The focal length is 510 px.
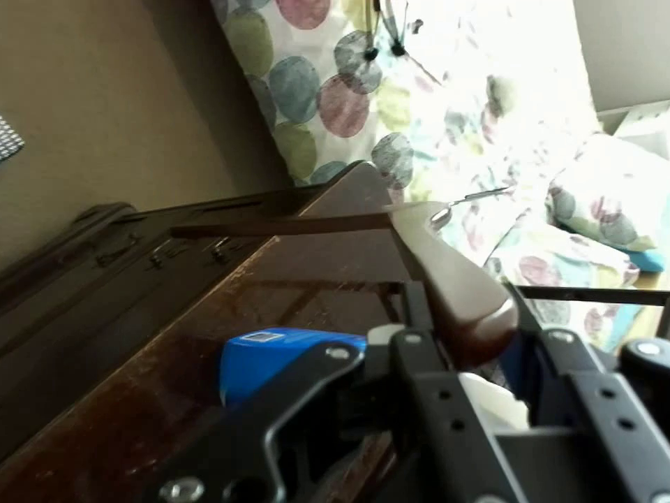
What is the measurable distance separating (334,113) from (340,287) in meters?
0.79

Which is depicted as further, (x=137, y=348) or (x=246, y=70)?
(x=246, y=70)

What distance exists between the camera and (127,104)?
1254 millimetres

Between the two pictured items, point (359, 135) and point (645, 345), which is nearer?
point (645, 345)

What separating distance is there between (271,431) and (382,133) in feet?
4.18

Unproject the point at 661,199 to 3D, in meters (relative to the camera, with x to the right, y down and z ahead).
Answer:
(1.406, -0.224, 2.117)

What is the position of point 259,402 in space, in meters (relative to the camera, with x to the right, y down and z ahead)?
(-0.015, 0.030, 0.105)

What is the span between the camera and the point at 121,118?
4.081 ft

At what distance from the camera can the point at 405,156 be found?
1.36 metres

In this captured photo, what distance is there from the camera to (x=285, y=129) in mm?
1326

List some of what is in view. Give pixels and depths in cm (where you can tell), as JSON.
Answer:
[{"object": "bottle", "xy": [267, 360], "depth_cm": 43.0}, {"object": "hanger", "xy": [460, 276]}]

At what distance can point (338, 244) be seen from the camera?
0.58 metres

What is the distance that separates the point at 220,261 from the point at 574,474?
50.3 cm

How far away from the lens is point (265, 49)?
4.074ft

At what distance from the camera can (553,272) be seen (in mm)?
1476

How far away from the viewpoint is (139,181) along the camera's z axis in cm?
127.2

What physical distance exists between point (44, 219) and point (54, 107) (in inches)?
9.47

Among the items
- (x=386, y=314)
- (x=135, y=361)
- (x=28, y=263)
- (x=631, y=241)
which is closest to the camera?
(x=135, y=361)
